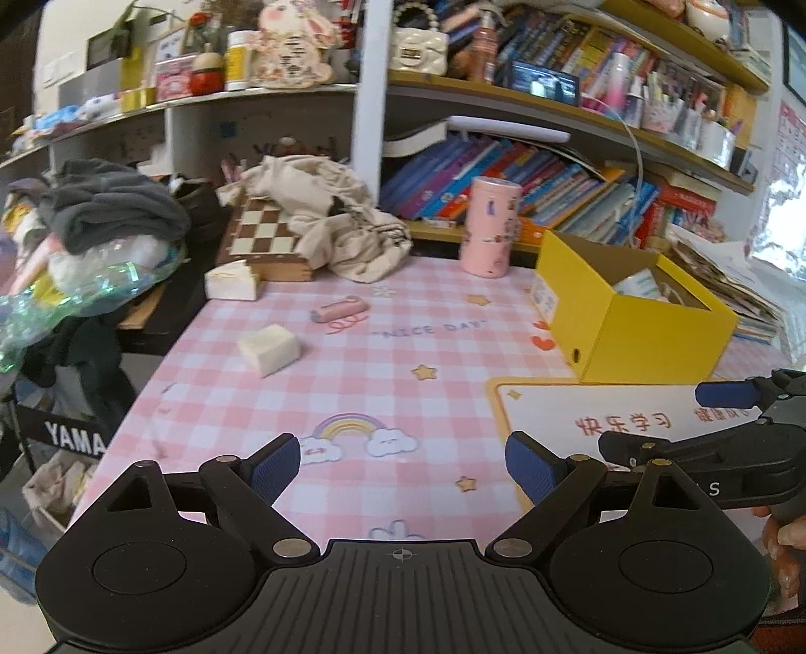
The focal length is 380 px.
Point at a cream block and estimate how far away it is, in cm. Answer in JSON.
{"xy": [268, 348], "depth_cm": 36.0}
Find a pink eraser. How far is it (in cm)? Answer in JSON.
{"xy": [338, 310], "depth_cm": 46.7}
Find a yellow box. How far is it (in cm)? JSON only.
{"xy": [630, 322], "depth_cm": 35.5}
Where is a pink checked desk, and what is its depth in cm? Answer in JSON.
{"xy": [403, 352], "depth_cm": 42.3}
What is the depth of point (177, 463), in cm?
26.4
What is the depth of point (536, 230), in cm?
68.2
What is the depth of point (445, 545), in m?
0.061
